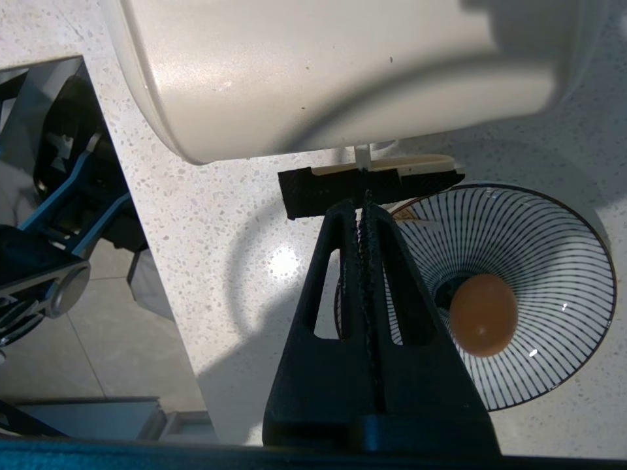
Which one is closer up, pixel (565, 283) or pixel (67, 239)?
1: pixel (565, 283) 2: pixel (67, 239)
1
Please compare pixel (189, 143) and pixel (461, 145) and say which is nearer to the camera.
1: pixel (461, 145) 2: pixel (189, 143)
2
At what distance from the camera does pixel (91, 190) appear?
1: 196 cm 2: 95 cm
2
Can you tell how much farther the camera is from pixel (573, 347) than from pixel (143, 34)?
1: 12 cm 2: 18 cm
2
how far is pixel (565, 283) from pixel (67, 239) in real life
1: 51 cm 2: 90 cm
2
